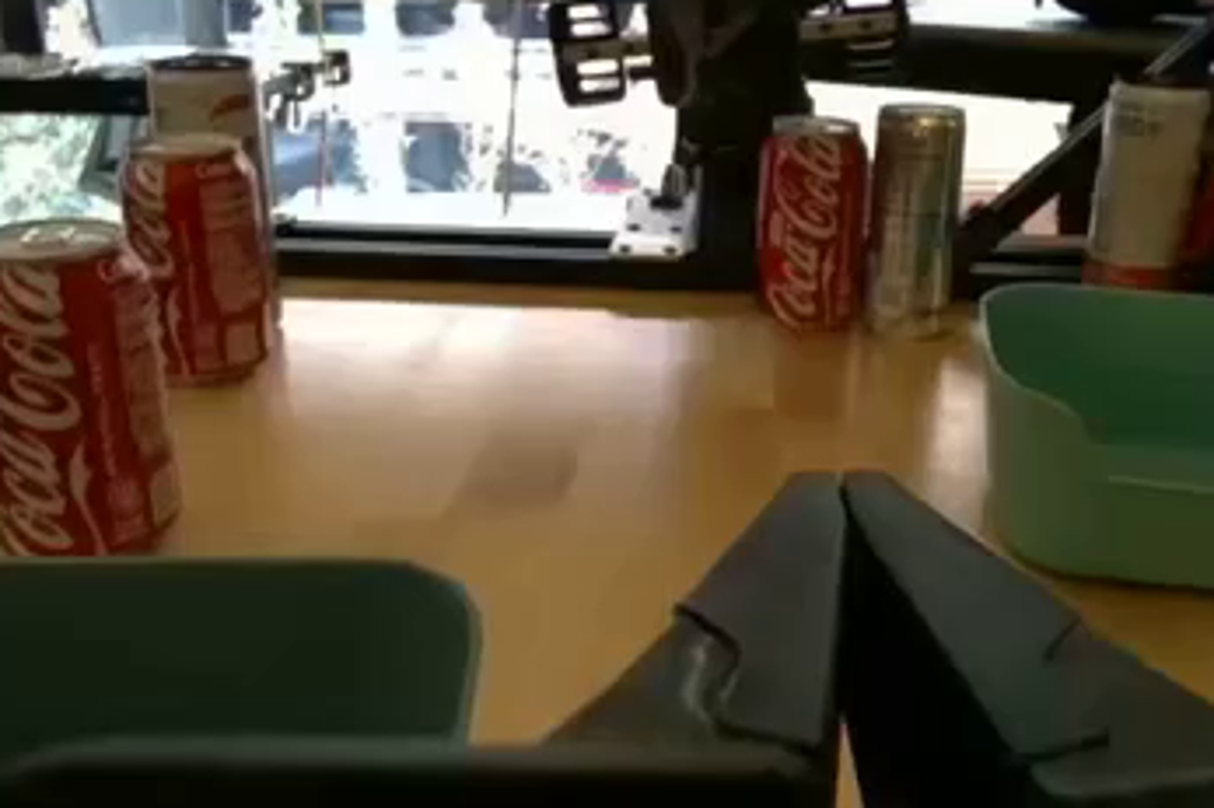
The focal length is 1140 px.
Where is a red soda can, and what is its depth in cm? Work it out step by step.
Location: (187, 176)
Edges: (181, 134), (212, 380)
Span in the image = √((212 − 181)² + (380 − 134)²) = 248 px
Physical span ≈ 12.6 cm
Depth = focal length × physical span ÷ span in the image = 1140 × 12.6 ÷ 248 = 57.9 cm
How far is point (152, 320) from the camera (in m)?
0.426
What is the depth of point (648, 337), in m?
0.674
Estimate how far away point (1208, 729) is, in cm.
6.0
